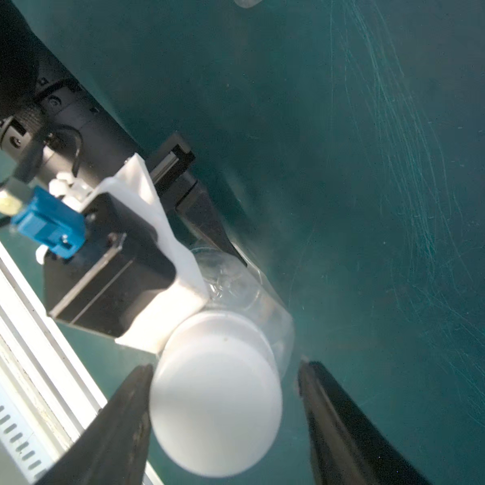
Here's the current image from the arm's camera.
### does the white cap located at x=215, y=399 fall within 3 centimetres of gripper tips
Yes

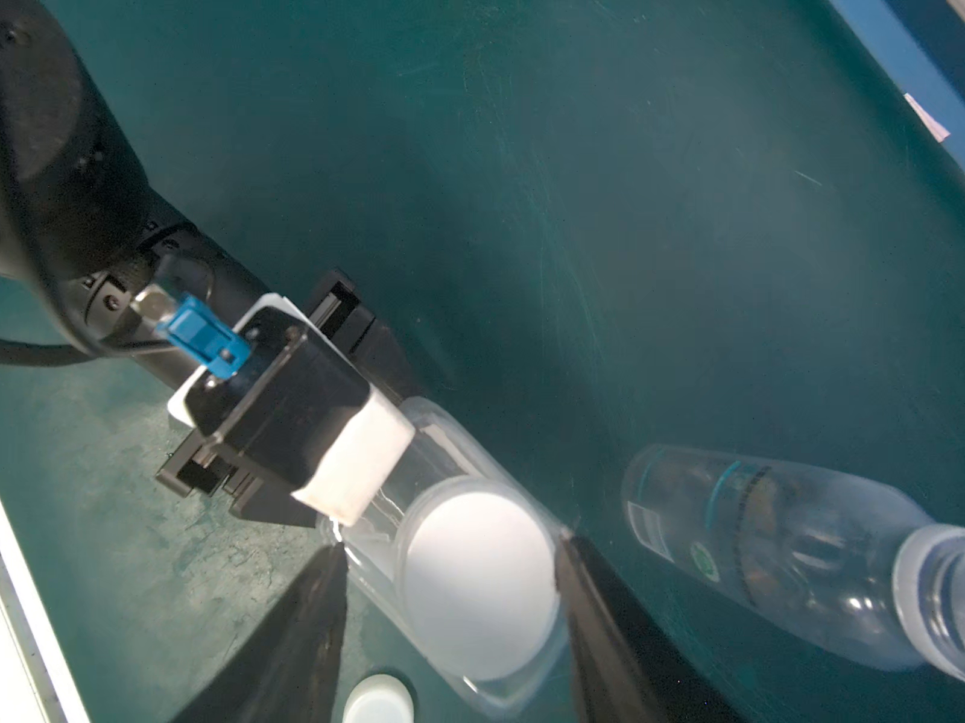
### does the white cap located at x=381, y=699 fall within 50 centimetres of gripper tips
Yes

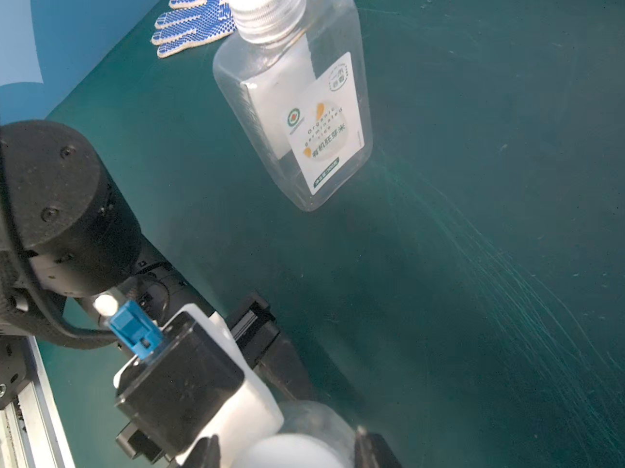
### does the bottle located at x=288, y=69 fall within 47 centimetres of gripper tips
Yes

